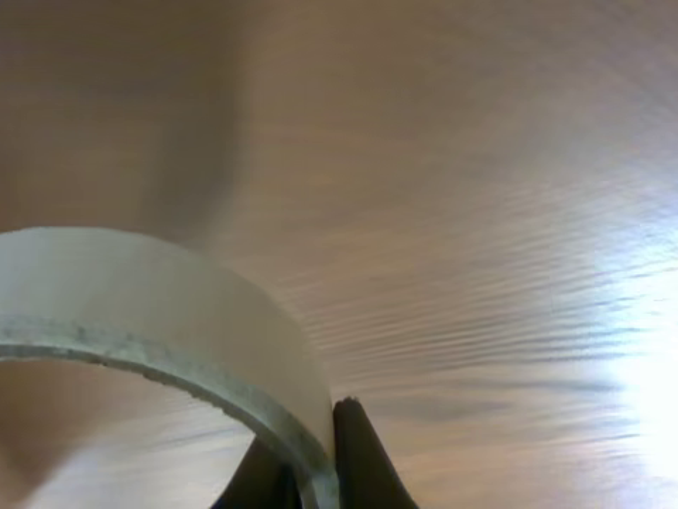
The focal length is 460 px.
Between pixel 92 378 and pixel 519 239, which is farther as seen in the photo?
pixel 92 378

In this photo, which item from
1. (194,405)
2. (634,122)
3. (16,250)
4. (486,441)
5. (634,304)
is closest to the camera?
(16,250)

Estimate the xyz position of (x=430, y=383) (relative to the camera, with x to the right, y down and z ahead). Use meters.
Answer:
(0.035, 0.049, 0.177)

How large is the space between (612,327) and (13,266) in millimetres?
164

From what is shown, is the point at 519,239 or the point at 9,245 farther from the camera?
the point at 519,239

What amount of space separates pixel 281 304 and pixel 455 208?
0.073 metres

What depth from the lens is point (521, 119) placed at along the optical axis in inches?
5.16

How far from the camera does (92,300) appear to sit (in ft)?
0.202

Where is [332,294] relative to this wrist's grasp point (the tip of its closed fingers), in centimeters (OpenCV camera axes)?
(0.2, -2.0, 7.3)

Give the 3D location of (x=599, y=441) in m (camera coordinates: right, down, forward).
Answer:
(0.096, 0.069, 0.173)

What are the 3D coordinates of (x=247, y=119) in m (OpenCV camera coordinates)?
(-0.029, -0.043, 0.146)

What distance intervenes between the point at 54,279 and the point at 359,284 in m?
0.111

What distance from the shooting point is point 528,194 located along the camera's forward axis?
0.458 ft

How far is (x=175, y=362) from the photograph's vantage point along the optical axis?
6.2 cm

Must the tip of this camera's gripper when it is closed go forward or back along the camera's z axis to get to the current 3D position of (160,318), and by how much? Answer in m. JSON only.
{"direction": "back", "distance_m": 0.031}

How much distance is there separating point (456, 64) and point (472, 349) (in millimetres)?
96

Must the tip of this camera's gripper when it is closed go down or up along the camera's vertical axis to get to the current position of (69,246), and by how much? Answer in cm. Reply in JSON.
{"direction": "up", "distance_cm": 3.6}

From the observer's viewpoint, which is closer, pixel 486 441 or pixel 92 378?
pixel 486 441

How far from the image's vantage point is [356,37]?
0.130 meters

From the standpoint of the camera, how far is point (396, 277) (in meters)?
0.160

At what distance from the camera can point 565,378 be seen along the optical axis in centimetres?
16.4

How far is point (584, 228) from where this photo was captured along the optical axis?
14.1 cm

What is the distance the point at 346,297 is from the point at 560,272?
7.1 cm

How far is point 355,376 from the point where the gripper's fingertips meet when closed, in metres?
0.089

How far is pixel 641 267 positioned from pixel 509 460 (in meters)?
0.092

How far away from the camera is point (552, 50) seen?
12.2cm

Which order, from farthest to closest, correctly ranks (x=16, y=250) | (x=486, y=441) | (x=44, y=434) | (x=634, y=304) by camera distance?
1. (x=44, y=434)
2. (x=486, y=441)
3. (x=634, y=304)
4. (x=16, y=250)
